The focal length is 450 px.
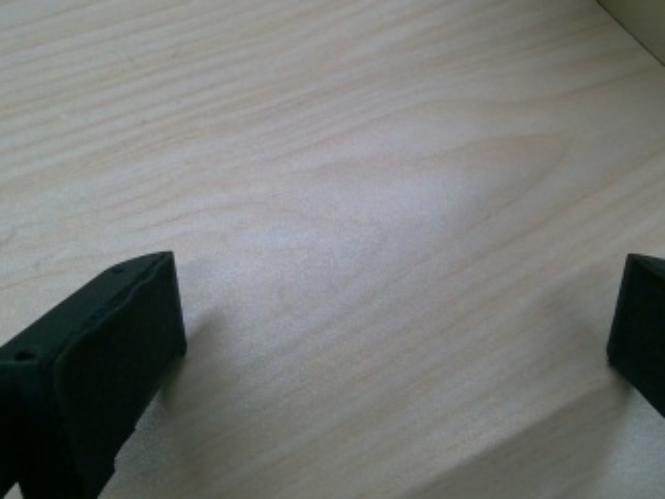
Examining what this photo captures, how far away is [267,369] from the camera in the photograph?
0.096 m

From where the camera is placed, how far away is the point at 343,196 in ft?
0.372

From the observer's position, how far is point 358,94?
12.8 cm

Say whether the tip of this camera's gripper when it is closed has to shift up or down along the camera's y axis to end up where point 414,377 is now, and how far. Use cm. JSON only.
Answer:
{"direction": "down", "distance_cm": 2.0}

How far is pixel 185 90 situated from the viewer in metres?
0.131

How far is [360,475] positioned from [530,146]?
0.092 metres

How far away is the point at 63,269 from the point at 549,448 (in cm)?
11.4

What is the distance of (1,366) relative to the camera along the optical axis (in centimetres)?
5.5

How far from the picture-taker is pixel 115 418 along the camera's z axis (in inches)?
2.65

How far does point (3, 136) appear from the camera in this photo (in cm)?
12.7

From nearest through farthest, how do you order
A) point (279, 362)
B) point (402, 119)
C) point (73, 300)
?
point (73, 300) < point (279, 362) < point (402, 119)

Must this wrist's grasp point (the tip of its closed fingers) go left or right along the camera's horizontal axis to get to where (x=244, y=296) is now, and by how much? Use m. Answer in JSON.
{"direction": "left", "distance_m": 0.036}

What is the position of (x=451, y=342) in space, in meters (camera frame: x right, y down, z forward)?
(0.026, 0.020, 0.096)

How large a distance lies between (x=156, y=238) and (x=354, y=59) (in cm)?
7.7

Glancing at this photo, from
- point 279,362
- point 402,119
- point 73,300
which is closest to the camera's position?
point 73,300

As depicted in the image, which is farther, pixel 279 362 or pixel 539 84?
pixel 539 84

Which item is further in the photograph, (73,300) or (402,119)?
(402,119)

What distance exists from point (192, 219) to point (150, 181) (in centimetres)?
1.7

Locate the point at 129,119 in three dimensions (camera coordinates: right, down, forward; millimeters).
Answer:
(-56, -36, 127)

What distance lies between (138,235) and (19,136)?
0.165 feet

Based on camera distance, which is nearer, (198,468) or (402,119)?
(198,468)

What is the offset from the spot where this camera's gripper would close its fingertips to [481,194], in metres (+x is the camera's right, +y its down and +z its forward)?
(0.022, -0.020, 0.000)

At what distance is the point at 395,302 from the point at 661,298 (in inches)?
1.97

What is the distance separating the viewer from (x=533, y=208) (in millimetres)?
110

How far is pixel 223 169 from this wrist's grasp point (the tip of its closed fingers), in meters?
0.052

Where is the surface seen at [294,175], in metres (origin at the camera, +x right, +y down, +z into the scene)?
(-0.010, -0.019, 0.117)

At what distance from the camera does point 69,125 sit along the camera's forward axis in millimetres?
127
